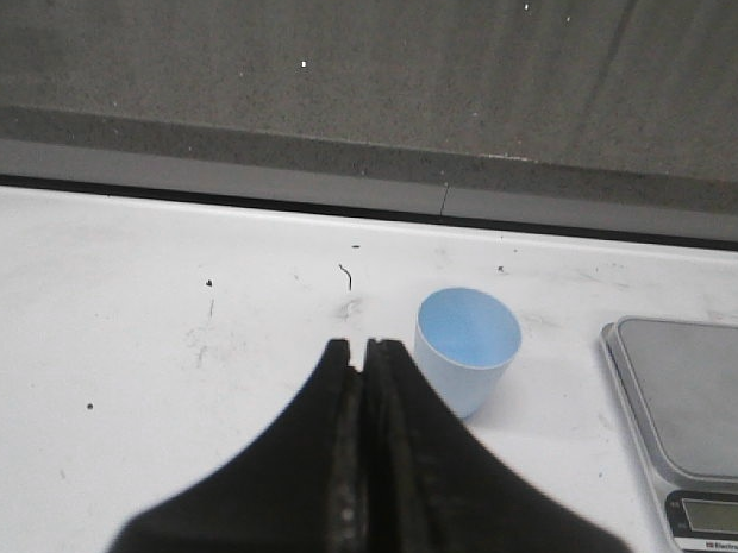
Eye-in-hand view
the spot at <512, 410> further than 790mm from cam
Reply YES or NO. NO
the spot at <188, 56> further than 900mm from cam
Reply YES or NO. NO
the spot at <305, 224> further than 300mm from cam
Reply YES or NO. YES
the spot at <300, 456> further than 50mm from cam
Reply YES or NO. YES
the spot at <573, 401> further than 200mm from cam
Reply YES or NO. YES
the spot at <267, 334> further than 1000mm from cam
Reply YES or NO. NO
